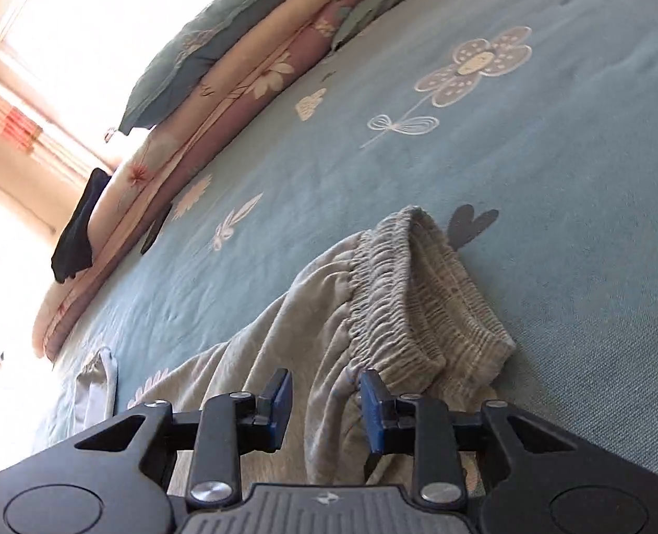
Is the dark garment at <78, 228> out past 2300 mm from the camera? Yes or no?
no

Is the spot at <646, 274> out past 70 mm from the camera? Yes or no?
yes

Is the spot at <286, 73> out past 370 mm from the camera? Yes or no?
yes

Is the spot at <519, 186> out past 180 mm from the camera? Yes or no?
yes

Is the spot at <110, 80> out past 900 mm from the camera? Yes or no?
yes

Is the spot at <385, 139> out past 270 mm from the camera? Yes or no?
yes

